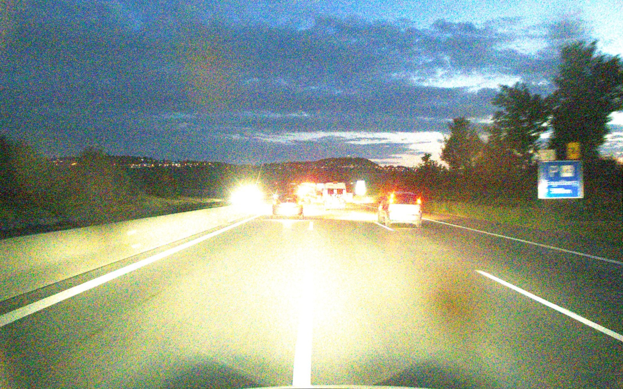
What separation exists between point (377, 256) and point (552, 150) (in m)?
20.2

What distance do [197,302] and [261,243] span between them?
8.53 m

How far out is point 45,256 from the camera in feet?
28.2

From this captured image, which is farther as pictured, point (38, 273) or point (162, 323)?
point (38, 273)

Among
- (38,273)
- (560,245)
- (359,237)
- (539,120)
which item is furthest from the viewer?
(539,120)

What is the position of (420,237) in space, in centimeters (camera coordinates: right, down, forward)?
(367, 157, 1850)

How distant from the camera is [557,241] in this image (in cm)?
1788

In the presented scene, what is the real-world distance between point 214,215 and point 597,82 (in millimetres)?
26088

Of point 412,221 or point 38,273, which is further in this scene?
point 412,221

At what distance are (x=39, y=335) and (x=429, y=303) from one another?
485cm

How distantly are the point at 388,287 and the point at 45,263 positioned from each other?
5617 millimetres

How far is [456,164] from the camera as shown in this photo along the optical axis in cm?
6053

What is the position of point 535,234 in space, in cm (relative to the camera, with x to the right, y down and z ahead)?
(864, 163, 2070)

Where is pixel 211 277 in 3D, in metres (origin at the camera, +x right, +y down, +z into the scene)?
(-1.90, 1.48, 9.47)

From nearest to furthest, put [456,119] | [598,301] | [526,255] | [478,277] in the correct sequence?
[598,301] → [478,277] → [526,255] → [456,119]

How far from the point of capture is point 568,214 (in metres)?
25.2

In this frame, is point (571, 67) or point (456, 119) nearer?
point (571, 67)

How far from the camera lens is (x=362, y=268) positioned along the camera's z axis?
425 inches

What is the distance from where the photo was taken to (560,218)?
24.8m

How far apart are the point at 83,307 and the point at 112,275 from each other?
2679mm

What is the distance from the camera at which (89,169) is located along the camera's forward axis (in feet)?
226

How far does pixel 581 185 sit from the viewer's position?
32.0 m

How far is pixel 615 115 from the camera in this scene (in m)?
33.1
